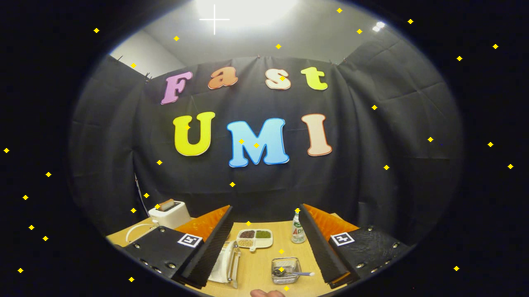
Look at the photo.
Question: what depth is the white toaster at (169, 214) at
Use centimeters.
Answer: 41

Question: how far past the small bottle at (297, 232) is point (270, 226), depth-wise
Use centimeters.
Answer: 20

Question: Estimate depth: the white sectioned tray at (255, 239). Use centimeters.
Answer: 47

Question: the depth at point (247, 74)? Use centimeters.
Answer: 79

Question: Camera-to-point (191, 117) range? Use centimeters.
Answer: 75

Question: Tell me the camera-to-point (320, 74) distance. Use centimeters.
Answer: 81

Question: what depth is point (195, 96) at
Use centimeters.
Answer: 76

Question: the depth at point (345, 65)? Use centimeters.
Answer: 73

